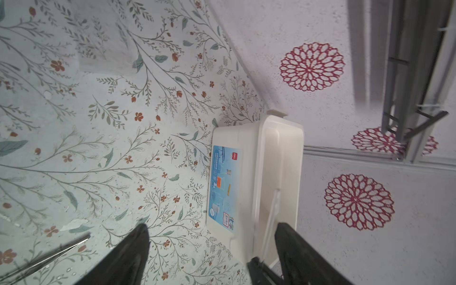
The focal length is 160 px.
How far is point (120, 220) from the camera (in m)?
0.30
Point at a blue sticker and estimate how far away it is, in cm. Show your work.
Location: (224, 185)
Edges: (220, 224), (227, 147)
Apparent span = √((227 − 220)² + (224 − 147)²) = 77 px
Physical span ≈ 18.0 cm
Depth = focal length × physical span ÷ apparent span = 160 × 18.0 ÷ 77 = 37.4 cm
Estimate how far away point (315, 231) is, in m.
0.67
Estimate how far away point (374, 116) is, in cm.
51.9
